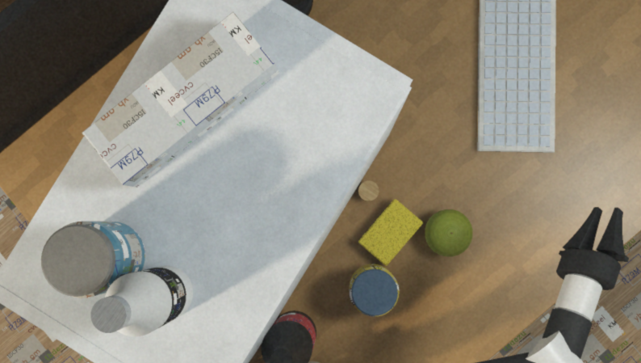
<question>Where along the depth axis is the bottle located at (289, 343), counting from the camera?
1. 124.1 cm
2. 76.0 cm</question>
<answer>1</answer>
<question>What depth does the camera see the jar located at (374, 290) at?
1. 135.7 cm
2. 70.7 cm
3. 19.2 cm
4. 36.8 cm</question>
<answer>1</answer>
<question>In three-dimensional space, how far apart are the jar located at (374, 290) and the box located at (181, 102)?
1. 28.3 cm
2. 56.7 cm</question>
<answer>2</answer>
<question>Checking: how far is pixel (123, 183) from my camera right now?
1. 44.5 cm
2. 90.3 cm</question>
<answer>2</answer>
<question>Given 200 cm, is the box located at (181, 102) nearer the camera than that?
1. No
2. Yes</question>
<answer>2</answer>
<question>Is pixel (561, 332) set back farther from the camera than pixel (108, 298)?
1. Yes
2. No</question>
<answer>1</answer>
